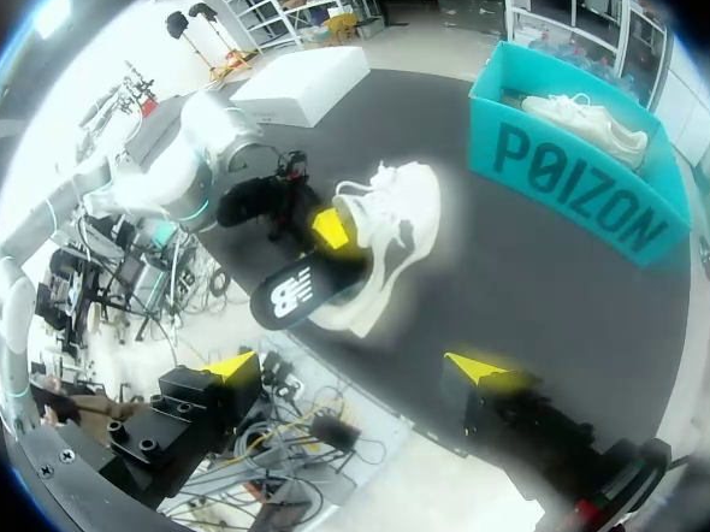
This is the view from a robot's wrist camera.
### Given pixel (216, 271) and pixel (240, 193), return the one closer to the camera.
Depth-wise, of pixel (216, 271) and pixel (240, 193), the nearer is pixel (240, 193).

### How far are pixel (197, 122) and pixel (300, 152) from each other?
The distance of pixel (197, 122) from pixel (300, 152) is about 20.0 cm.

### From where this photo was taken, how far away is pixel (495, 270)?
Pixel (495, 270) sits 33.1 cm from the camera.

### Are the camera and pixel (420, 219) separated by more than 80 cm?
no

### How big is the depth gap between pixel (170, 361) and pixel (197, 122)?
Relative to pixel (197, 122), pixel (170, 361) is further back by 116.9 cm.

